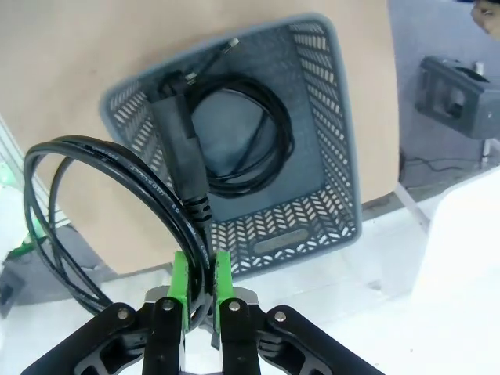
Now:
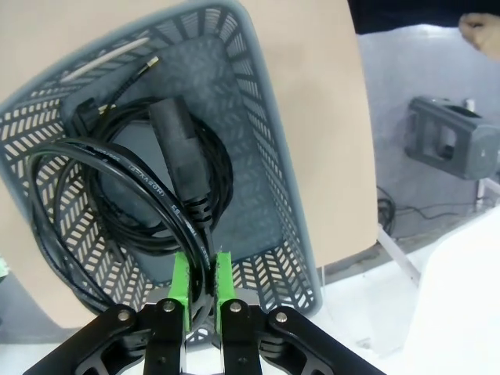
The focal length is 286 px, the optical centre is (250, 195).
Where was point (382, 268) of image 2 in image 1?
[393, 214]
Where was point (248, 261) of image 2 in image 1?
[297, 202]
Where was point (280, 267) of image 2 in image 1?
[324, 206]
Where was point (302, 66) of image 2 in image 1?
[348, 49]
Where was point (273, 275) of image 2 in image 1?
[319, 212]
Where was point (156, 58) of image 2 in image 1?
[237, 40]
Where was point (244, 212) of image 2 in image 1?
[297, 161]
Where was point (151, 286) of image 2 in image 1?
[216, 226]
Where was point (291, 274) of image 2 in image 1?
[334, 211]
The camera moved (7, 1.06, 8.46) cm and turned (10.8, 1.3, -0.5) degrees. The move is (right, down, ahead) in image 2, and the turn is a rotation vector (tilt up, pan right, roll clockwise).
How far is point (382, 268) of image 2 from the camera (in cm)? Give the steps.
Same point in image 1: (393, 214)
Lens distortion: too large to triangulate
Depth by eye ≈ 152.6 cm
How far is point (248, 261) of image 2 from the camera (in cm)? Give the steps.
Same point in image 1: (297, 202)
Lens distortion: small
With the camera's turn undone = (297, 202) rotated by (-10.8, -1.3, 0.5) degrees = (291, 257)
Parallax in x = 291 - 248 = 43 px
Pixels from centre = 291 - 250 = 41 px
Depth = (focal length · move right - pixels from centre · move ahead) / parallax = (286 · 7 - 41 · 8.46) / 43 = (2002 - 346.86) / 43 = 1655.14 / 43 = 38.5 cm
